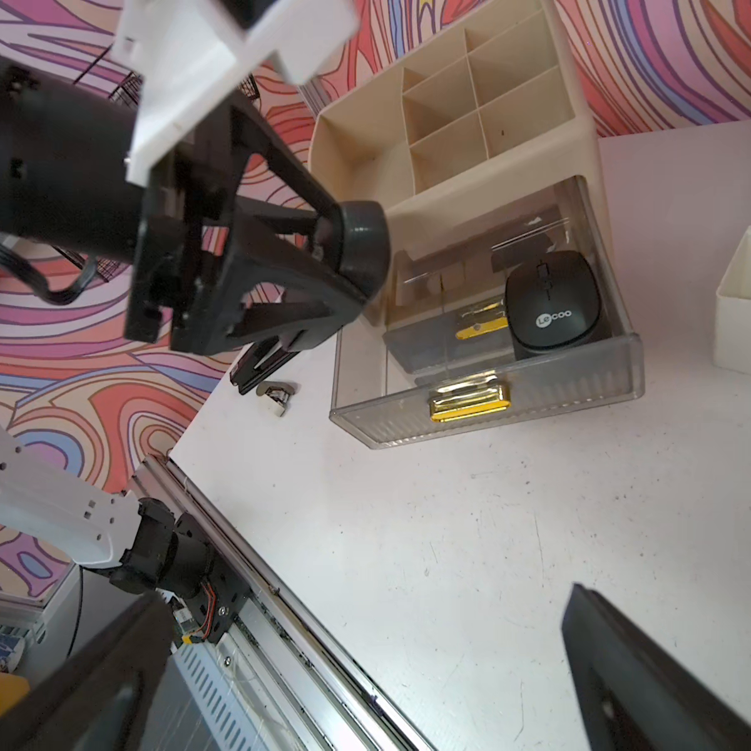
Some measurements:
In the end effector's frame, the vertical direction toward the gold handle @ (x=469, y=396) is down.
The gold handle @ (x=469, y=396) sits 18.6 centimetres from the gripper's fingertips.
